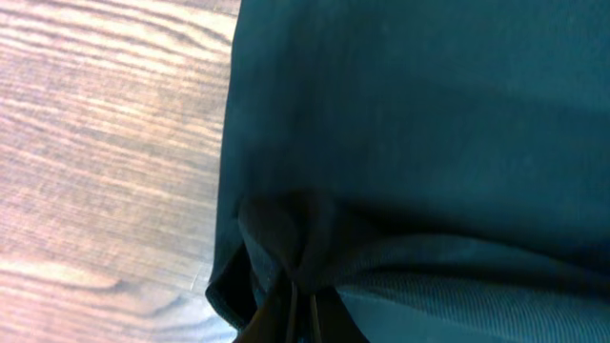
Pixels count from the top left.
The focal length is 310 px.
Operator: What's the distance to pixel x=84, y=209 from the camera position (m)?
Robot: Its depth is about 0.182m.
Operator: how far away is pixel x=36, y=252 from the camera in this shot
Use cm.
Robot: Somewhere near 19.3cm.
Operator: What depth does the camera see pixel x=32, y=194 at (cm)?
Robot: It's 18.3cm away.
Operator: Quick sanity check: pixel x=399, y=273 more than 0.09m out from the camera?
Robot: yes
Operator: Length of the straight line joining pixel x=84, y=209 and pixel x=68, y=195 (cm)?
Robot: It's about 1.2cm.
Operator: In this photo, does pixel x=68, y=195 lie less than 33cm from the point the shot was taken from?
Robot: yes
